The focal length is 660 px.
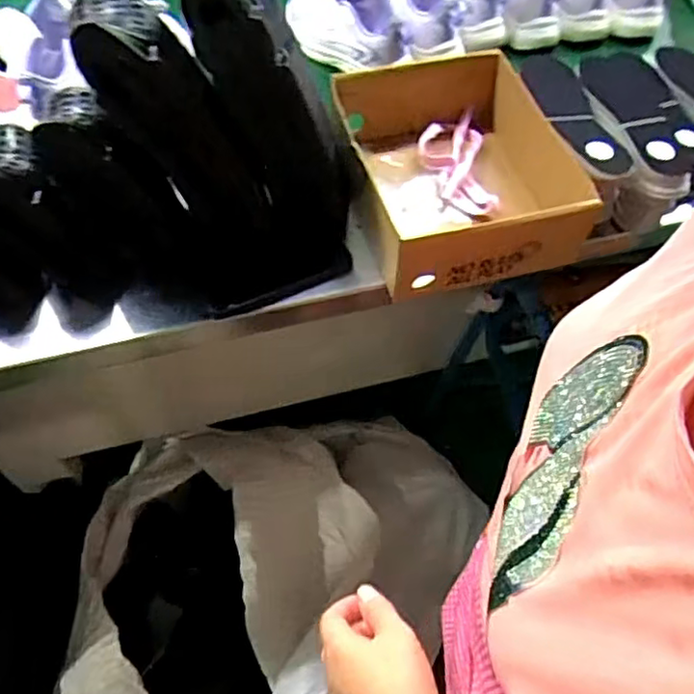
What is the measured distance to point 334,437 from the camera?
1.33 m

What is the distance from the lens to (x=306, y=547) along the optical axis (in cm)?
114.6

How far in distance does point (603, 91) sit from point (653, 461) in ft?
2.18

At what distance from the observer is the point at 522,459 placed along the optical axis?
33.0 centimetres

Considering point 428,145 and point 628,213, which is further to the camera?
point 428,145

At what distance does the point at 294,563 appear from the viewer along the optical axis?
1.13 metres

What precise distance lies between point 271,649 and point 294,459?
1.095 ft

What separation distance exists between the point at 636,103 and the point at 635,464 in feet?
2.21

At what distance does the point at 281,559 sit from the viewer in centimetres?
112.0

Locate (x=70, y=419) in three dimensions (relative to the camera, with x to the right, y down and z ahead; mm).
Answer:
(-463, 122, 1103)

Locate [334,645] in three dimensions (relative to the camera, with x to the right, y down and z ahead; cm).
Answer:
(-0.7, 18.5, 40.9)

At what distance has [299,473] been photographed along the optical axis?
3.959 ft

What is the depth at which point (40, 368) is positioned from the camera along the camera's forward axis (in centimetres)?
67.8

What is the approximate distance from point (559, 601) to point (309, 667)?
0.81 m

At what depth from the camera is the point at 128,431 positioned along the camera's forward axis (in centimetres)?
119.3

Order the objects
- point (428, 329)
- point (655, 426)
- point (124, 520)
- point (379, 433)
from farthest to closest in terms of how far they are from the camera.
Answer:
point (379, 433) → point (124, 520) → point (428, 329) → point (655, 426)

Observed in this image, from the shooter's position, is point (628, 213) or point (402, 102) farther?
point (402, 102)

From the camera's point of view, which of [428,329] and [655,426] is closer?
[655,426]

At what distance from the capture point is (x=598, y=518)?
24.4 centimetres

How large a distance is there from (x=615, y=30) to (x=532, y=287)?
0.44 meters

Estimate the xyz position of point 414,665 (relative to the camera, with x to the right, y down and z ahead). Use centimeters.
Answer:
(3.9, 18.4, 38.0)

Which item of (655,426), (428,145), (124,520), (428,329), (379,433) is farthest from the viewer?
(379,433)

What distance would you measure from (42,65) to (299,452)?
764 millimetres
